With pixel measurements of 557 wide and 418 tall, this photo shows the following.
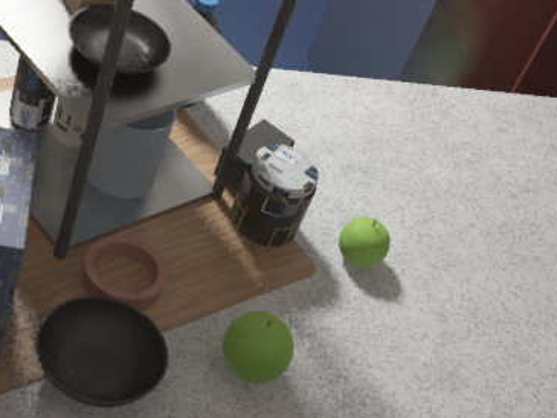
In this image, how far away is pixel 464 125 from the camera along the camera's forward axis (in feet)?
5.901

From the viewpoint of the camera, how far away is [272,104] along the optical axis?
169.3cm

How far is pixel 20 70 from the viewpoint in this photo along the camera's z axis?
143.6 centimetres

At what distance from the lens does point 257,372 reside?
128.9 centimetres

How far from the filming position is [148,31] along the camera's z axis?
136.4 cm

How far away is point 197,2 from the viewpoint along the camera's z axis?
60.26 inches

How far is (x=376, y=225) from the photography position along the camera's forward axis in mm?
1489
